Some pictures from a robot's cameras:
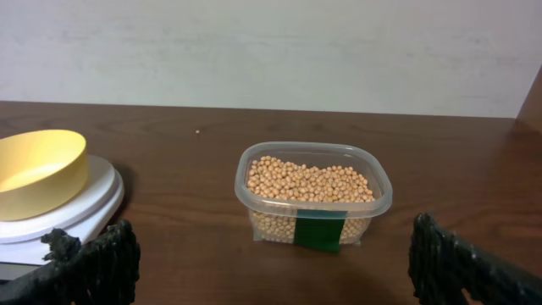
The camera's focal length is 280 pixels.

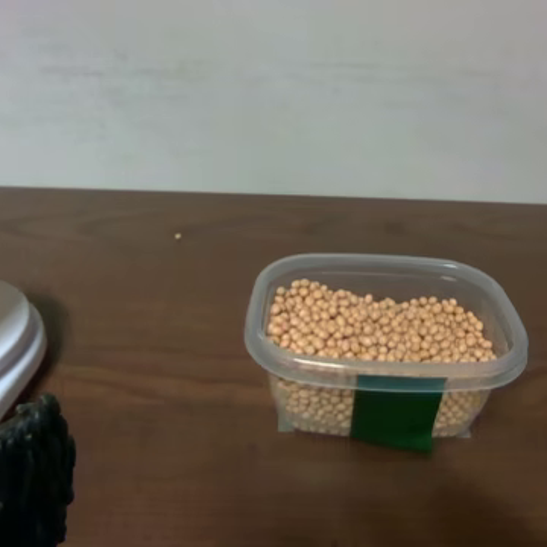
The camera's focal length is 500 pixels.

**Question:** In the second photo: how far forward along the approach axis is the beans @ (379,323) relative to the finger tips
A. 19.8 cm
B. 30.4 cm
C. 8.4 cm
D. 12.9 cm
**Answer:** A

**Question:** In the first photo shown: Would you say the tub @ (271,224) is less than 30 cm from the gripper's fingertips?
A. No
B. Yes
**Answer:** B

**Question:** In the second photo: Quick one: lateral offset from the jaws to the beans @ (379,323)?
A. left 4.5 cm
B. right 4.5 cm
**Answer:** B

